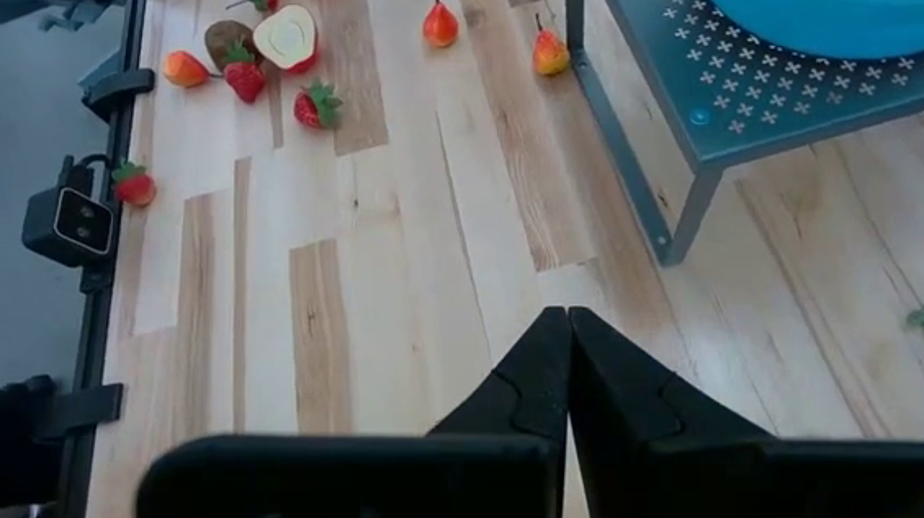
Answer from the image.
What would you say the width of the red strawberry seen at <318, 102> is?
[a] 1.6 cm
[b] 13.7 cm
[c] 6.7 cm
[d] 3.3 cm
d
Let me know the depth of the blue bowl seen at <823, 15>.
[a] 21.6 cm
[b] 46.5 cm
a
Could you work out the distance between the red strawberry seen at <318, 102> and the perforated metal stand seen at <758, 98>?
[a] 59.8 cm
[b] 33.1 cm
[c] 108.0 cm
b
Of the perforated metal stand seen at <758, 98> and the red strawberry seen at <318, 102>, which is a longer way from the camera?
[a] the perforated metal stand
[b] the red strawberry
b
